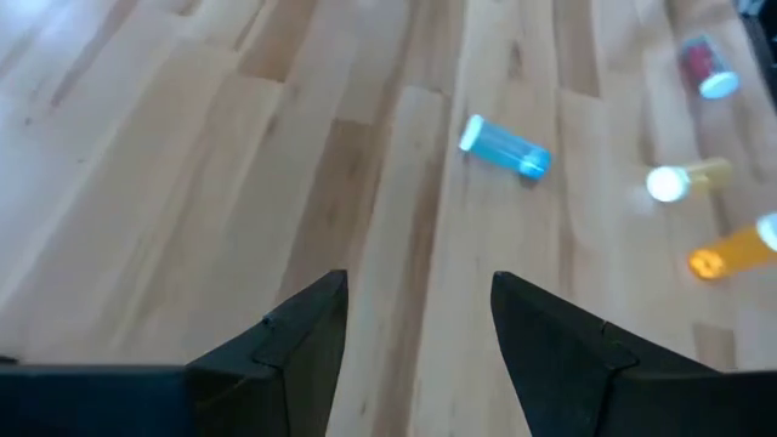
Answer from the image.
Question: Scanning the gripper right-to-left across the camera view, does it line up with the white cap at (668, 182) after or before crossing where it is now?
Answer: before

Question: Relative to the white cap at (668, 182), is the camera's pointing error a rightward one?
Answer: no

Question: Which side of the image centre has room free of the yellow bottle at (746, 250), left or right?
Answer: left

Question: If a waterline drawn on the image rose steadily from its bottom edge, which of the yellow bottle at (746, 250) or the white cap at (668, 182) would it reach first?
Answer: the yellow bottle

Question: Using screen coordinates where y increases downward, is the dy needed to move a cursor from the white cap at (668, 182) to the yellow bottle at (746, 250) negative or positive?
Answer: positive

